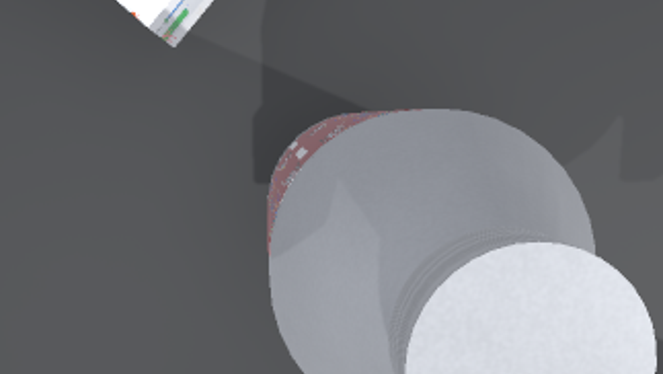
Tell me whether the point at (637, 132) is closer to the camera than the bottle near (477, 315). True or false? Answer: false
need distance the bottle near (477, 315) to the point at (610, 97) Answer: 20.5 centimeters
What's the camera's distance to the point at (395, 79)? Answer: 26.8 centimeters
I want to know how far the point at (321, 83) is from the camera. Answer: 26.6 centimeters
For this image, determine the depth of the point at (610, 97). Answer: 27.5 centimeters
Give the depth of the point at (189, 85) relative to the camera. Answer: 26.3 centimeters
